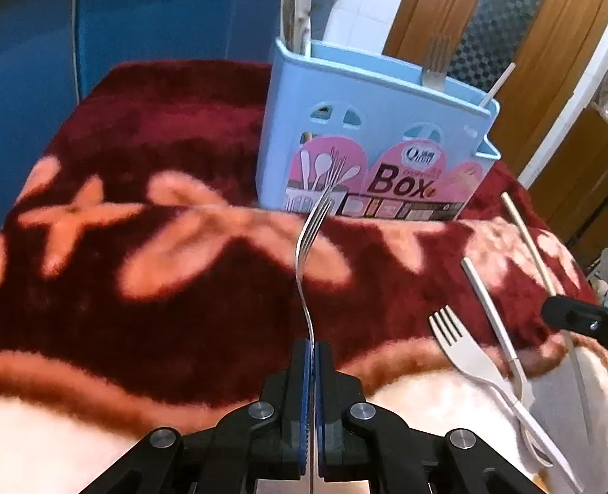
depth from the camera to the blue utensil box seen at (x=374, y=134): 18 cm
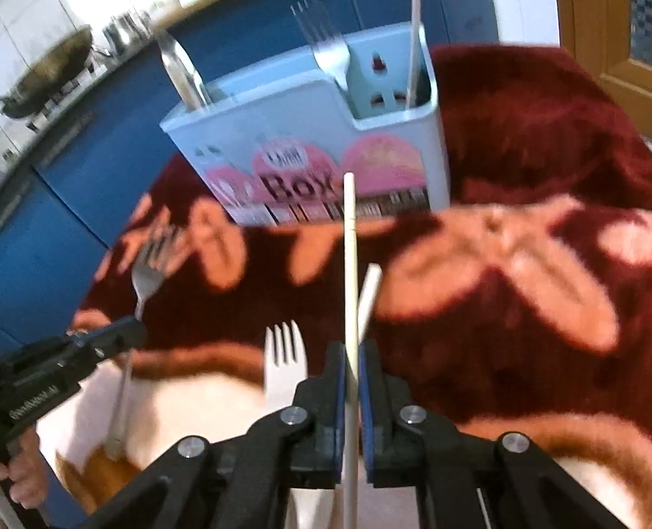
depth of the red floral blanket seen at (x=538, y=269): 15 cm
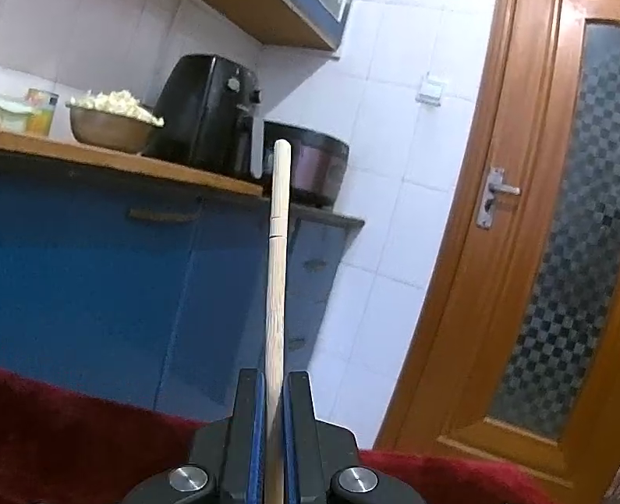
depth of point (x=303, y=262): 125 cm
